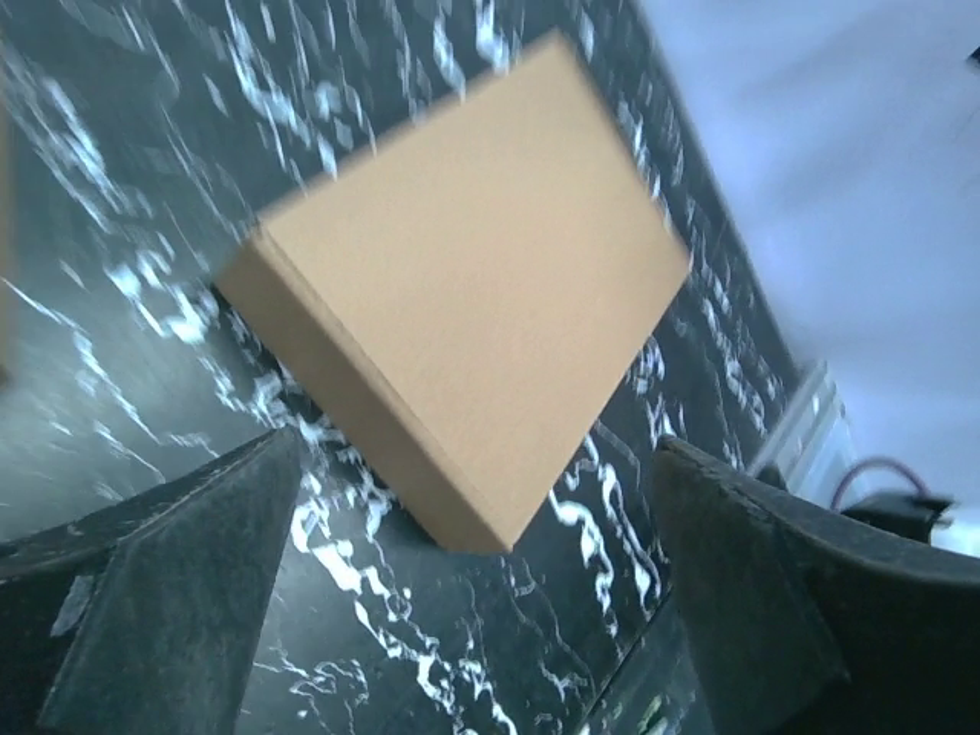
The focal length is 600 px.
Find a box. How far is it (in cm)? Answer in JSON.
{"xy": [461, 294], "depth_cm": 28.9}
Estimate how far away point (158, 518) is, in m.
0.09
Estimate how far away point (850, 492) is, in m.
0.69
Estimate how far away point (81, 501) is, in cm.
23.2
